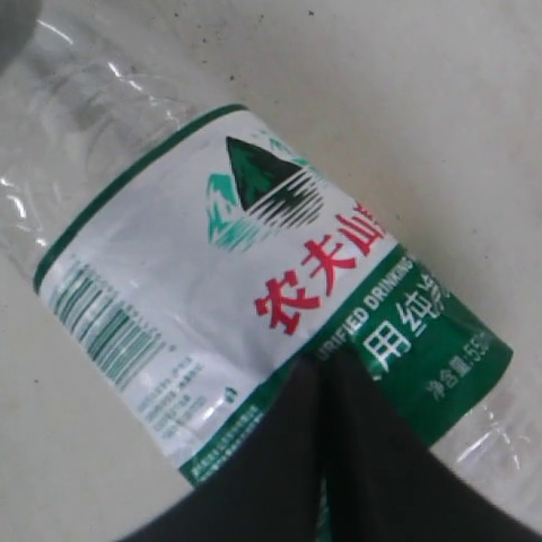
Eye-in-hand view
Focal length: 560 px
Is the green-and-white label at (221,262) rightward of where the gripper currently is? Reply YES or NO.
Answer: NO
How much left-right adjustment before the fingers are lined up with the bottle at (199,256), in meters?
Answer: 0.027 m left
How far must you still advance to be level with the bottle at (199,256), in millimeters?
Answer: approximately 6 mm
